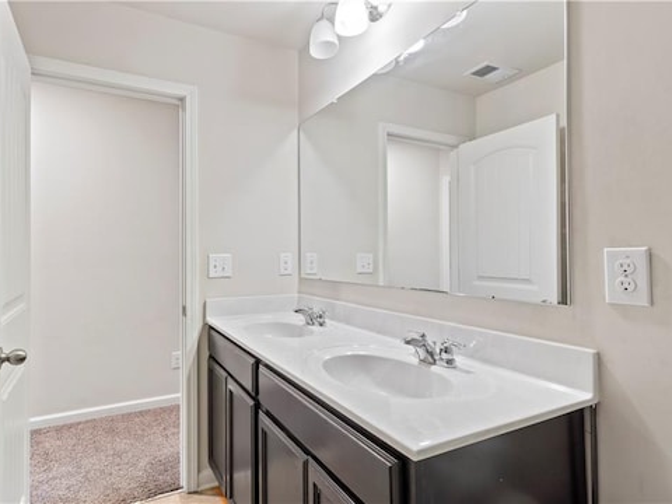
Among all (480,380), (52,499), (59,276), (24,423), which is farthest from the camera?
(59,276)

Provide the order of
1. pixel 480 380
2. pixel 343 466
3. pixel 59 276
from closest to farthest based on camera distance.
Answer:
pixel 343 466, pixel 480 380, pixel 59 276

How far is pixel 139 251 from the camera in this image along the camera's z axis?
276 centimetres

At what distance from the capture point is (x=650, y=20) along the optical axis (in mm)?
907

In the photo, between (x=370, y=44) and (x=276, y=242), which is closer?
(x=370, y=44)

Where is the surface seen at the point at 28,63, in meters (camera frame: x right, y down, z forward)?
(-1.25, -0.76, 1.48)

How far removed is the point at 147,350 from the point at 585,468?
265 centimetres

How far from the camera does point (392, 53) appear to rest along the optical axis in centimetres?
158

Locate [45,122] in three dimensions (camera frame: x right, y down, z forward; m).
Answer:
(-1.91, -0.85, 2.41)

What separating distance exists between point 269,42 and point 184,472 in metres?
2.23

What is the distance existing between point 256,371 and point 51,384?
1969mm

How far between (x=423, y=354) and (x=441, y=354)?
53 mm

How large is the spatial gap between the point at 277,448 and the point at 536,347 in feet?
2.54

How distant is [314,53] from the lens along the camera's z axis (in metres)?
1.74

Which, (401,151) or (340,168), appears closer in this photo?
(401,151)

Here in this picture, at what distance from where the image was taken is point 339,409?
0.87m

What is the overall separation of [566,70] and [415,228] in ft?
2.27

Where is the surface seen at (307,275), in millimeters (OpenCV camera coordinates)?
(-162, 124, 2132)

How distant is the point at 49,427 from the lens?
2.37 m

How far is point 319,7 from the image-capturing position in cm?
183

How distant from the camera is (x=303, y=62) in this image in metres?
2.17

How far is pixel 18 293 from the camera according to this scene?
127 centimetres

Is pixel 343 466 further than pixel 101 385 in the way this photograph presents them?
No
